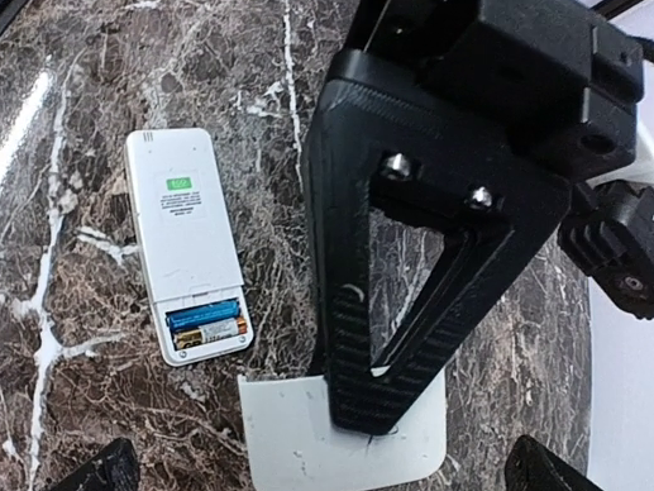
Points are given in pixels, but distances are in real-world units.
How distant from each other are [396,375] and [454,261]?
3.3 centimetres

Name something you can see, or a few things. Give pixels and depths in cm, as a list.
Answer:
- white remote control [185, 239]: 23.4 cm
- thin white cover plate [308, 457]: 10.2 cm

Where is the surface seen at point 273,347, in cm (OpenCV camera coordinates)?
(-3.3, 6.3, 26.4)

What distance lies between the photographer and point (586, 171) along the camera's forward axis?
0.089 meters

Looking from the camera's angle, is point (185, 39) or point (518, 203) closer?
point (518, 203)

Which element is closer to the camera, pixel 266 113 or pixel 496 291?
pixel 496 291

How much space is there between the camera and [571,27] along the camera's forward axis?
0.224ft

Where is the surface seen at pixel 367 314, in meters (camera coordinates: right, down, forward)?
(0.009, 0.016, 0.099)

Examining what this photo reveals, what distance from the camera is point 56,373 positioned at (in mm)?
190

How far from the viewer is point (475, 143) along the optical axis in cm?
9.2

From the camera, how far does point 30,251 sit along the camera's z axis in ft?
0.649

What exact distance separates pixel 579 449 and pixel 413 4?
1.825 feet

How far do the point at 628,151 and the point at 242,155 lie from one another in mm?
250

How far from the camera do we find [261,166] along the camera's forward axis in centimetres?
29.5

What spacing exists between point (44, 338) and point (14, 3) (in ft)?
0.762

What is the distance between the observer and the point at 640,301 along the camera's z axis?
128mm

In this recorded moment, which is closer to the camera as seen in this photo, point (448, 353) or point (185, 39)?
point (448, 353)

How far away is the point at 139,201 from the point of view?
0.224 m
